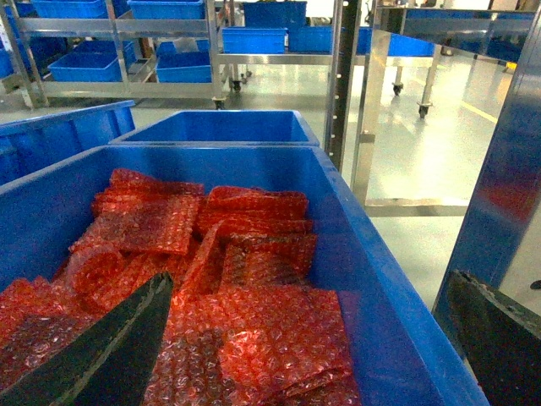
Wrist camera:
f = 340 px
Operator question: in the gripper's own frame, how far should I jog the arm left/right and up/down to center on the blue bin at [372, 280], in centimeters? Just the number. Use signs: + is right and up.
4.7, -6.9
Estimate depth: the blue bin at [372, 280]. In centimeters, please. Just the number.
20.5
